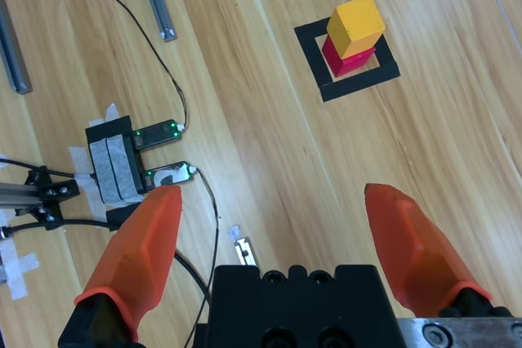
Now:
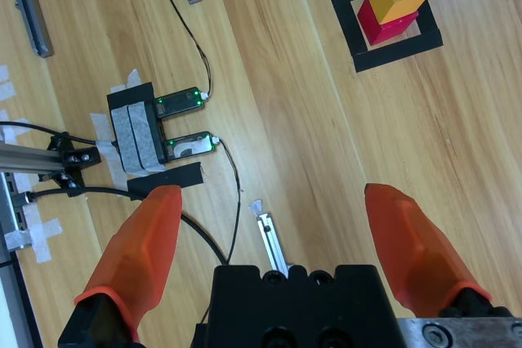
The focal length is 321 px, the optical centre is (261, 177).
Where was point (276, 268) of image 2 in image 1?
hidden
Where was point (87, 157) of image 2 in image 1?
[65, 190]
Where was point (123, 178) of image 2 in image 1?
[102, 209]
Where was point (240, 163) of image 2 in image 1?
[217, 191]
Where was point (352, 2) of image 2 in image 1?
[316, 39]
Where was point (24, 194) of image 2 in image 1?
[1, 230]
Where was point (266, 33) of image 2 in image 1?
[238, 67]
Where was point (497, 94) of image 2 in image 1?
[452, 119]
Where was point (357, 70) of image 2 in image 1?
[324, 100]
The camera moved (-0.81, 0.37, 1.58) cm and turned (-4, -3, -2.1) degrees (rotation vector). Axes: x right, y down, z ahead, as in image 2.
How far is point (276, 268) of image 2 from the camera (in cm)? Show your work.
In image 1: hidden, so can't triangulate
Depth: about 35.5 cm
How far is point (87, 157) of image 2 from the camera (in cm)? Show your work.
In image 1: (65, 190)
Lens distortion: small
Without the rotation = (65, 190) rotated by (4, 3, 2.1) degrees = (87, 161)
Parallax in y = 161 - 157 = 4 px, too small to triangulate
Depth: about 36.6 cm
